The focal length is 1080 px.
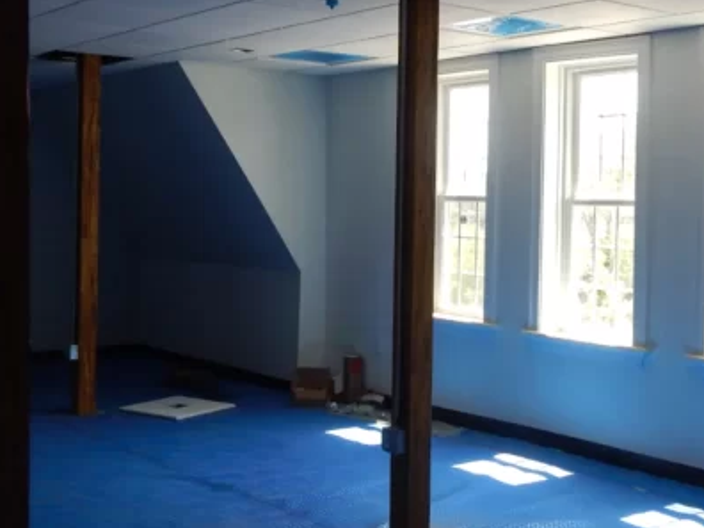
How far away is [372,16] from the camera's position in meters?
6.24

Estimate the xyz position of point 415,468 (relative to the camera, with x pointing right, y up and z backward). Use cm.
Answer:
(31, -101, -542)

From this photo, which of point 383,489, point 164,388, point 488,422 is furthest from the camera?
point 164,388

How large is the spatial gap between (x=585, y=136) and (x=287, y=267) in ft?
10.4

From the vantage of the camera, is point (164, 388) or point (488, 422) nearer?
point (488, 422)

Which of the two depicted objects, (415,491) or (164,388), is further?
(164,388)

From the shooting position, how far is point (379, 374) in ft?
29.8

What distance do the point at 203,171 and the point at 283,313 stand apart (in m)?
1.45

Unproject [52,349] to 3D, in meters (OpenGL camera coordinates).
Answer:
(-3.13, -0.89, -11.34)

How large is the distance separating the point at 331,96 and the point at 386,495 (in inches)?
165

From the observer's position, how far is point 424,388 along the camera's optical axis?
214 inches

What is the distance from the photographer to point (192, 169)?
9603 mm

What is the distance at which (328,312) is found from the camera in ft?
31.4

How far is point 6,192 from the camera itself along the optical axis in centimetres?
408

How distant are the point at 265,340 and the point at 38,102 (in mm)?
3441

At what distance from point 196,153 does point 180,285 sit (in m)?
2.13

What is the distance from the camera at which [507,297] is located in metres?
7.91

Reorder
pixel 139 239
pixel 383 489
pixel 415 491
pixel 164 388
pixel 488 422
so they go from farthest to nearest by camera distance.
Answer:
pixel 139 239 → pixel 164 388 → pixel 488 422 → pixel 383 489 → pixel 415 491

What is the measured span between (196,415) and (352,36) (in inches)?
130

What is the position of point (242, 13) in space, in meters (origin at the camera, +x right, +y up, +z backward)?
(-0.63, 1.45, -6.18)

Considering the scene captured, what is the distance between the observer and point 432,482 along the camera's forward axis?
6.59 m

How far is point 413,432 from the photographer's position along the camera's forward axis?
212 inches

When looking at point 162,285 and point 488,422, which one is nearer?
point 488,422
